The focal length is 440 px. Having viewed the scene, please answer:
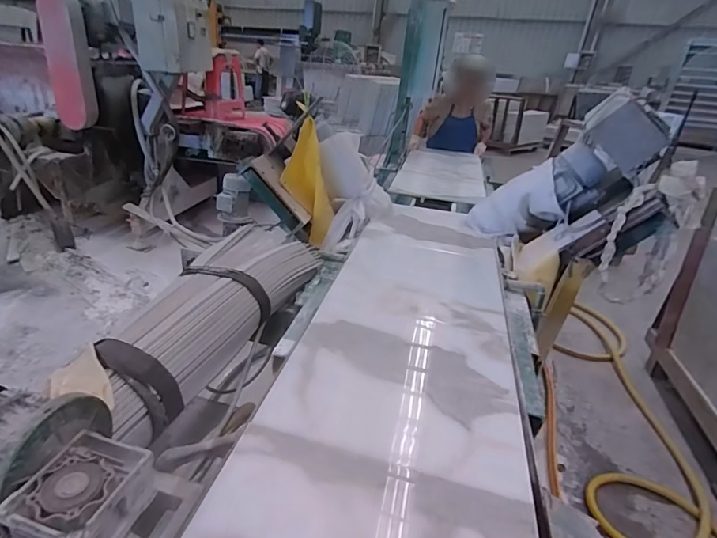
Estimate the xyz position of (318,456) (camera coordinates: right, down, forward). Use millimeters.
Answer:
(-64, 296, 694)

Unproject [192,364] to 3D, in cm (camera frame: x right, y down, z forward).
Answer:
(-39.5, 22.6, 100.9)

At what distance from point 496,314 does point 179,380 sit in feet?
2.61

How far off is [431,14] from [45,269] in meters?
2.54

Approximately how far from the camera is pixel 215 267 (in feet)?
4.09

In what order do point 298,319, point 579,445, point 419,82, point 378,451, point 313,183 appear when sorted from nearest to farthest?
point 378,451 < point 298,319 < point 313,183 < point 579,445 < point 419,82

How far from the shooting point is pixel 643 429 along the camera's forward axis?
1.95 meters

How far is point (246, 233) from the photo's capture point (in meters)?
1.48

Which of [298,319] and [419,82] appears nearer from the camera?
[298,319]

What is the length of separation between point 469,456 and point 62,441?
609mm

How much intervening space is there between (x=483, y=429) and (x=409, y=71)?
2169 millimetres

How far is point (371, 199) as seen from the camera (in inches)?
67.10

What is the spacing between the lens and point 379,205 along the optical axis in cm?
172.3

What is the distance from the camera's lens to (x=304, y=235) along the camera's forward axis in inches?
65.57

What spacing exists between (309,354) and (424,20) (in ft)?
6.85

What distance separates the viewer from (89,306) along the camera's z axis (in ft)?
7.17

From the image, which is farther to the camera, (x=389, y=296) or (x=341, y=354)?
(x=389, y=296)

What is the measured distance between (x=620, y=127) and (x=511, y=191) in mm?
372

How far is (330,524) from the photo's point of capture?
1.984 feet

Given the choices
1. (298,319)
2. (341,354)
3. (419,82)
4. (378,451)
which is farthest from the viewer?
(419,82)

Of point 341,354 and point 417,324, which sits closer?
point 341,354

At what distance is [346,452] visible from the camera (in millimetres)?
702

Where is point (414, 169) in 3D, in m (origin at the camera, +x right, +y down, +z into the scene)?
(0.301, -0.548, 2.471)
